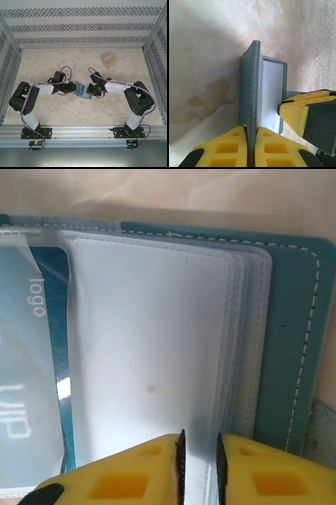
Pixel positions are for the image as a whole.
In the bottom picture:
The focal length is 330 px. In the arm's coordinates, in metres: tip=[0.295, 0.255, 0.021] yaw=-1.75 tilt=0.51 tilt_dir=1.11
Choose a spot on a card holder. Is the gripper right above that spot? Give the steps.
Card holder: pixel (298, 340)
Going straight down, the gripper lands at: (204, 445)
Error right in the picture ≈ 0.022 m
Error up in the picture ≈ 0.035 m
Picture right, in the arm's axes = (cos(yaw), sin(yaw)) = (cos(-1.75), sin(-1.75)) = (-0.178, -0.984)
Picture up, in the arm's axes = (-sin(yaw), cos(yaw)) = (0.984, -0.178)
Move = error right * picture right + error up * picture up = 0.022 * (-0.178, -0.984) + 0.035 * (0.984, -0.178) = (0.031, -0.028) m
Goal = tip + move = (0.295, 0.255) + (0.031, -0.028) = (0.326, 0.227) m
Length of the move = sqrt(0.031^2 + (-0.028)^2) = 0.042 m
Lined up (within 0.02 m)? 0.042 >= 0.02, so no
